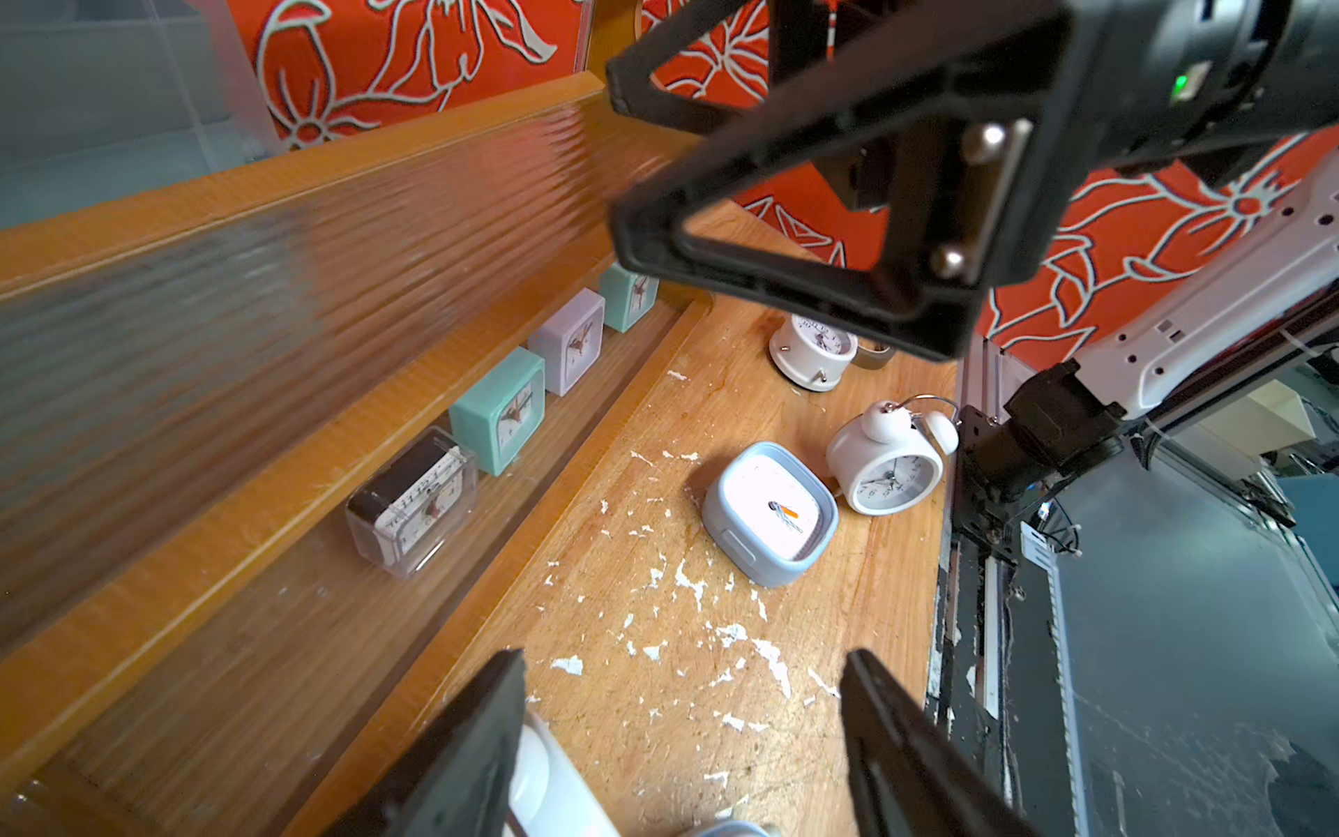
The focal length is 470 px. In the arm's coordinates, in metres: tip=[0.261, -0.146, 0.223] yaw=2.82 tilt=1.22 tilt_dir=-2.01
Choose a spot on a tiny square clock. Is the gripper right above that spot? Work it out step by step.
Tiny square clock: at (499, 411)
Spot straight below the gripper: (581, 758)
Error right in the picture ≈ -0.068 m
Error up in the picture ≈ 0.159 m
Picture right, in the arm's axes = (cos(yaw), sin(yaw)) = (cos(2.82), sin(2.82)) = (-0.949, 0.316)
Picture up, in the arm's axes = (-sin(yaw), cos(yaw)) = (-0.316, -0.949)
Move = error right × picture right + error up × picture up = -0.068 × (-0.949, 0.316) + 0.159 × (-0.316, -0.949) = (0.014, -0.172) m
Goal = tip + move = (0.261, -0.146) + (0.014, -0.172) = (0.275, -0.318) m
Distance to move = √(0.014² + (-0.172)²) = 0.173 m
Lined up (within 0.02 m)? 0.173 ≥ 0.02, so no
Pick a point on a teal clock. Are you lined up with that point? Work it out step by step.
Teal clock: at (625, 298)
Spot straight below the gripper: (581, 758)
Error right in the picture ≈ 0.000 m
Error up in the picture ≈ 0.309 m
Picture right, in the arm's axes = (cos(yaw), sin(yaw)) = (cos(2.82), sin(2.82)) = (-0.949, 0.316)
Picture up, in the arm's axes = (-sin(yaw), cos(yaw)) = (-0.316, -0.949)
Move = error right × picture right + error up × picture up = 0.000 × (-0.949, 0.316) + 0.309 × (-0.316, -0.949) = (-0.098, -0.293) m
Goal = tip + move = (0.261, -0.146) + (-0.098, -0.293) = (0.163, -0.439) m
Distance to move = √((-0.098)² + (-0.293)²) = 0.309 m
Lined up (within 0.02 m)? 0.309 ≥ 0.02, so no
